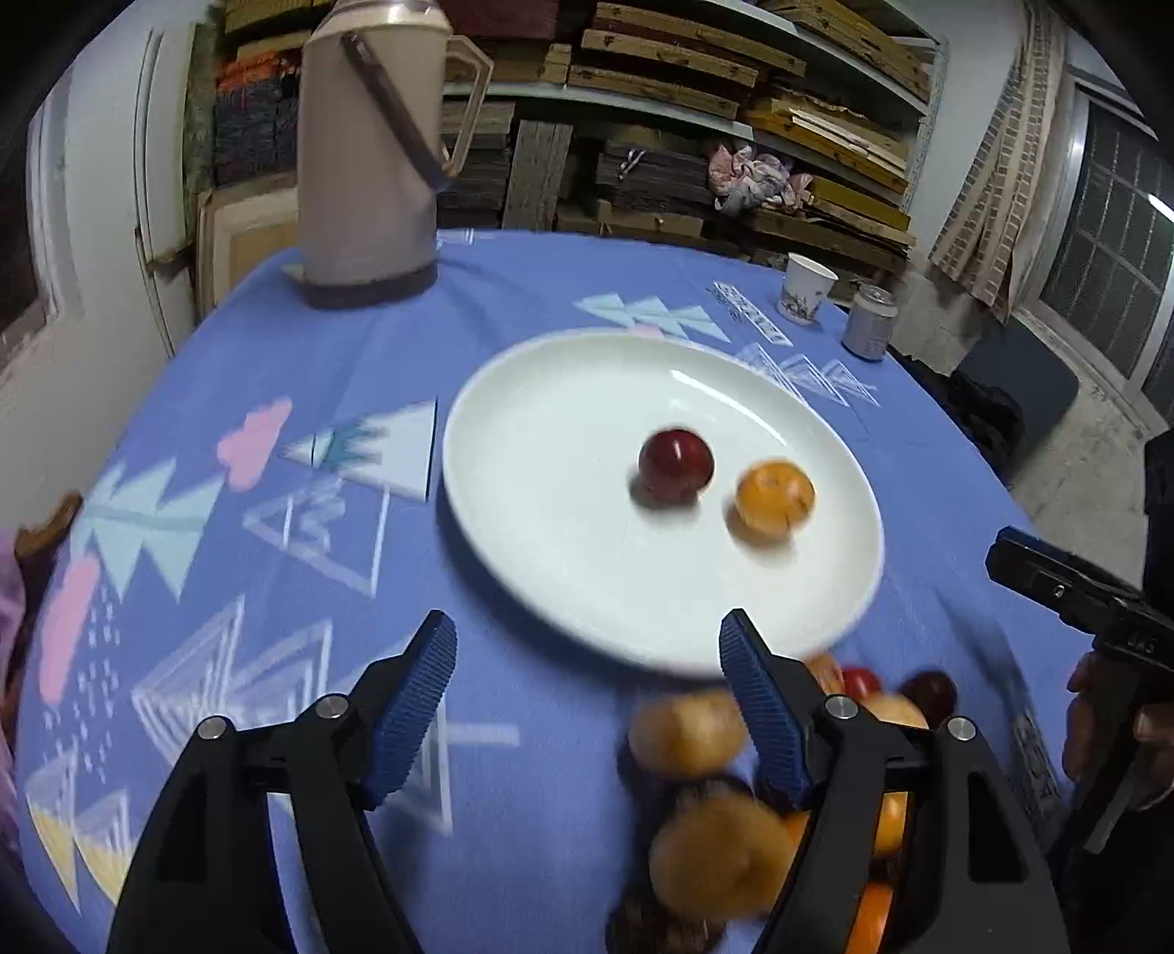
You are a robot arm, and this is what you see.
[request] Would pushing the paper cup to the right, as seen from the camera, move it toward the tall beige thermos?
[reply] No.
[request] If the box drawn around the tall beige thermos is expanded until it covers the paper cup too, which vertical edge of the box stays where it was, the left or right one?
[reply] Left.
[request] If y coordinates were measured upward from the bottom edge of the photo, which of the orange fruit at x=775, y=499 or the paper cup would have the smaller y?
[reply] The orange fruit.
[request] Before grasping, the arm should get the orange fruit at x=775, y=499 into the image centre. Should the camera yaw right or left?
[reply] Right.
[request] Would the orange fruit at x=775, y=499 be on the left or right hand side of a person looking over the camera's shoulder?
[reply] Right.
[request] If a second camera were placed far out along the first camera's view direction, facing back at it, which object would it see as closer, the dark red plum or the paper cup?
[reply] The paper cup.
